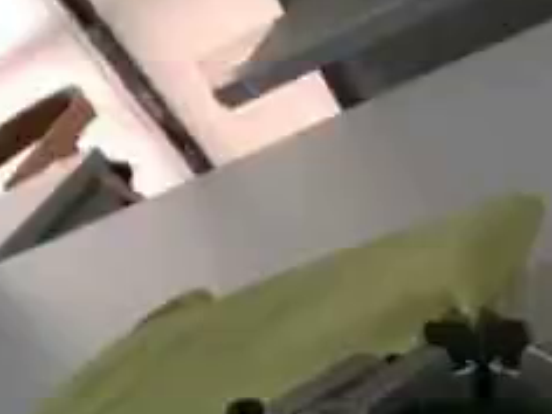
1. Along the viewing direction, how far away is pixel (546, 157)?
~36 cm
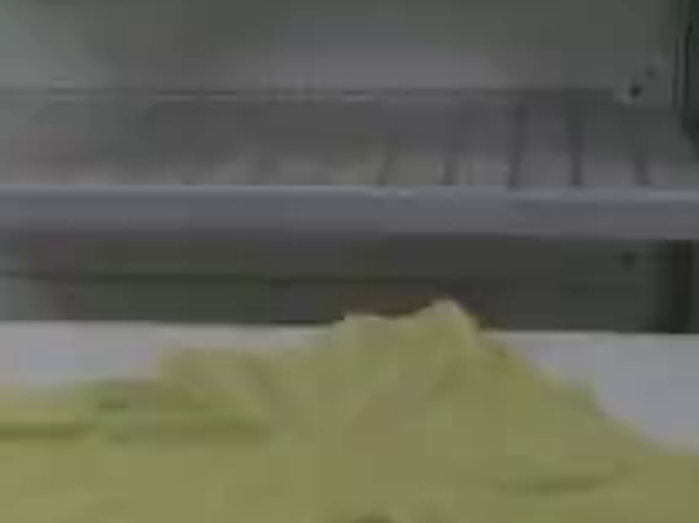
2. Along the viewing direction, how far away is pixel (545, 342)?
~49 cm
